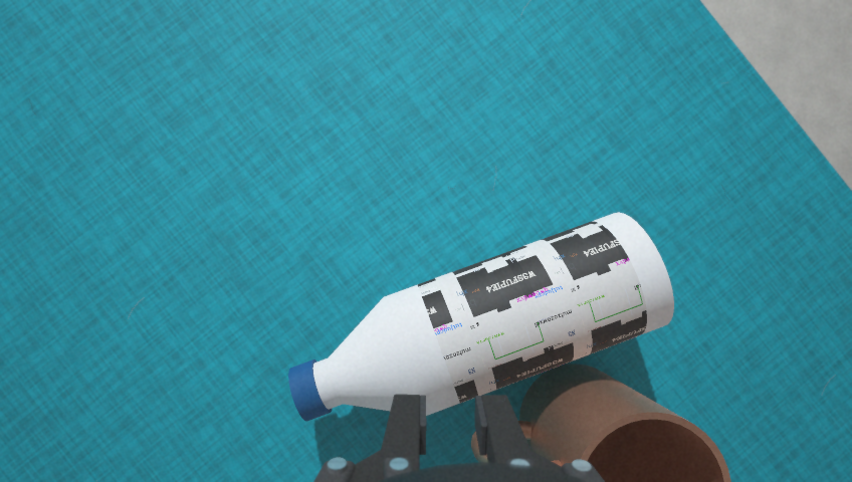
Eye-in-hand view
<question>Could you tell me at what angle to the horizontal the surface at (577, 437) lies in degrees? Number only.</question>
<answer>90</answer>
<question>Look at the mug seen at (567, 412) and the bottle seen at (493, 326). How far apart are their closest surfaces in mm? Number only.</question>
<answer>11</answer>
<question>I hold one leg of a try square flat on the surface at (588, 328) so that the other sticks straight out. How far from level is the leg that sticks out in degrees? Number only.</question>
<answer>65</answer>
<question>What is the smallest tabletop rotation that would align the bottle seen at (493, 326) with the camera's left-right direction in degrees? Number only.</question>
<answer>20</answer>
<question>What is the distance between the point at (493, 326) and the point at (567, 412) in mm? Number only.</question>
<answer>56</answer>
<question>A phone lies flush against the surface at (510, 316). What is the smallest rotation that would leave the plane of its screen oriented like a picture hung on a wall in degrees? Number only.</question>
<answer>82</answer>
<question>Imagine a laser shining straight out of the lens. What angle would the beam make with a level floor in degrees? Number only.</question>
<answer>87</answer>
